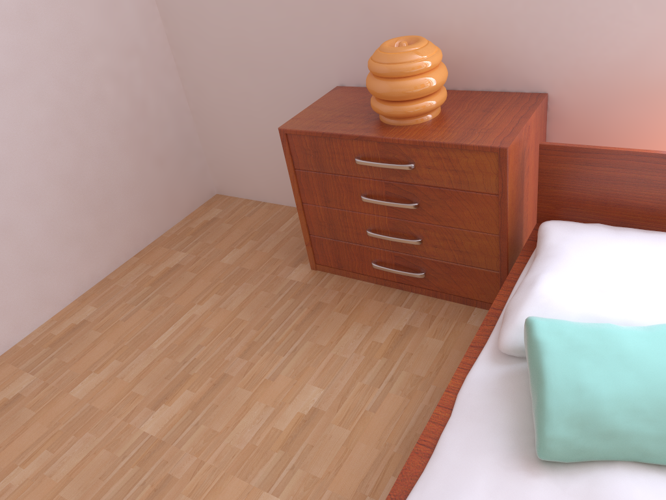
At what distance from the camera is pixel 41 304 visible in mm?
2351

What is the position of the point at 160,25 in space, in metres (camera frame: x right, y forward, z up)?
(-0.78, 2.60, 1.01)

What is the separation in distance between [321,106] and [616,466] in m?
1.52

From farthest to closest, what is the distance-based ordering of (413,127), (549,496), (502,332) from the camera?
(413,127) → (502,332) → (549,496)

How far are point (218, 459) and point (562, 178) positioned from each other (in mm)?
1317

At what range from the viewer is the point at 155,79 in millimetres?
2627

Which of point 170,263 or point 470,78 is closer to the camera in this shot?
point 470,78

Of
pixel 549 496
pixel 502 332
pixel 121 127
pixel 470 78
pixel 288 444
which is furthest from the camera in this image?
pixel 121 127

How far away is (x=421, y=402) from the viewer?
5.61 ft

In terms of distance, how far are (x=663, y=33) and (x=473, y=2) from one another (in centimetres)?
56

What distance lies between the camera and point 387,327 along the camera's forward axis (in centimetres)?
200

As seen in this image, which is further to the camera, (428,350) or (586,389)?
(428,350)

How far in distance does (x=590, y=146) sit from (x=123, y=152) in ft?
6.22

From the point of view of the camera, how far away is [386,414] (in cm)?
170

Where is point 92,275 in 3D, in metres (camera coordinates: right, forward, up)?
(-1.06, 2.53, -0.11)

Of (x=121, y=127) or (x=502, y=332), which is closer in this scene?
(x=502, y=332)

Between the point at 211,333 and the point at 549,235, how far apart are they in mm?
1229

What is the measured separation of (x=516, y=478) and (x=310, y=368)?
35.4 inches

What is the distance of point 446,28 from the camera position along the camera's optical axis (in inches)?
76.2

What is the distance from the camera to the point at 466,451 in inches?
47.1

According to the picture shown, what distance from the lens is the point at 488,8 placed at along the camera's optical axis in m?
1.83

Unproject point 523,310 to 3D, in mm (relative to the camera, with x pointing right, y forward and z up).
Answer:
(463, 1400, -148)

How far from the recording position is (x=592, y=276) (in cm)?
145
